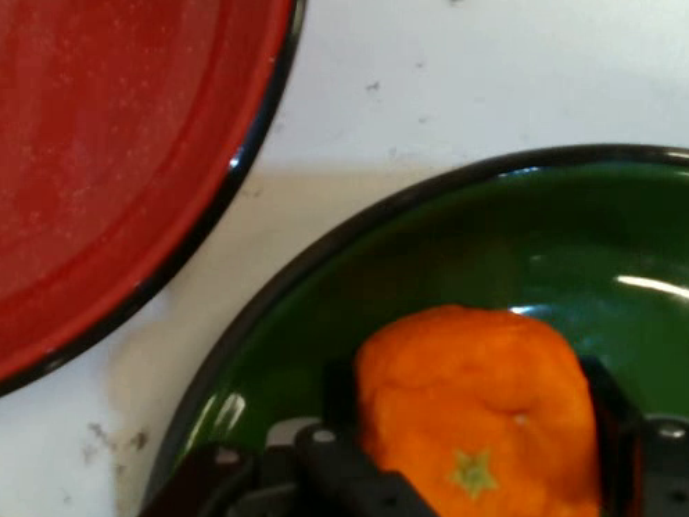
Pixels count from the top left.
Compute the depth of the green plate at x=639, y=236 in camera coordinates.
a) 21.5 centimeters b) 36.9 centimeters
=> a
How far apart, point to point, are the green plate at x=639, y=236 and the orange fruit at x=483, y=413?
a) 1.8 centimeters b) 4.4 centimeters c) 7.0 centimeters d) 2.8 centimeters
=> c
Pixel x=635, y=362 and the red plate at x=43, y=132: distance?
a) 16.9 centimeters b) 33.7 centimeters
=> a
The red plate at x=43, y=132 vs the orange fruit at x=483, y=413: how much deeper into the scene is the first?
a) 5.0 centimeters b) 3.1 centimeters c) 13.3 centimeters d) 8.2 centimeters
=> a
